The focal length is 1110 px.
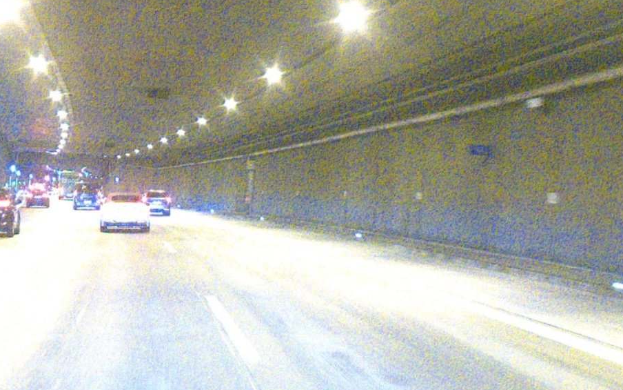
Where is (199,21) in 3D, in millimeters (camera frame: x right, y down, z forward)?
(-2455, -3609, 24267)

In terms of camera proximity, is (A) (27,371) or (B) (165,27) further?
(B) (165,27)

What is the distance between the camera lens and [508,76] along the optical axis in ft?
81.2

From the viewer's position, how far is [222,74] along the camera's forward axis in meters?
35.0

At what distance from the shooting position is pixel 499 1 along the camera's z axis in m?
20.5

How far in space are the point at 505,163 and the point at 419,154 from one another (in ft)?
24.6

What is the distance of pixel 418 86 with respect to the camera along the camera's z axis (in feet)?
111

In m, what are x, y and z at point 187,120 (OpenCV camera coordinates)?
(-6.45, -3.70, 57.70)

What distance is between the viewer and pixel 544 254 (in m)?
23.7

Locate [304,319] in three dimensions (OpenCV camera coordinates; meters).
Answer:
(-0.08, 1.41, 13.23)

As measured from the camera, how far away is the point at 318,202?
159 ft

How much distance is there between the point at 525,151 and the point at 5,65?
17.7 m

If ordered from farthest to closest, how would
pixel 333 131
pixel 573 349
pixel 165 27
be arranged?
pixel 333 131, pixel 165 27, pixel 573 349

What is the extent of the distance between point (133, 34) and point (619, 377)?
62.5 ft

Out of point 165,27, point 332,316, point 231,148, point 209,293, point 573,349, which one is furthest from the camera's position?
point 231,148

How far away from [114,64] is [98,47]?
13.4ft

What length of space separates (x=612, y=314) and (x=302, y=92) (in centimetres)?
2616

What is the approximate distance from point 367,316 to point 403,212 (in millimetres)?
21560

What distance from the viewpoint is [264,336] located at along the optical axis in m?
11.8

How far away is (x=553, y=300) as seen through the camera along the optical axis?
53.2ft

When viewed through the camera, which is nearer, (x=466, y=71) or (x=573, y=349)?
(x=573, y=349)

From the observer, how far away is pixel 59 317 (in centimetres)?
1297
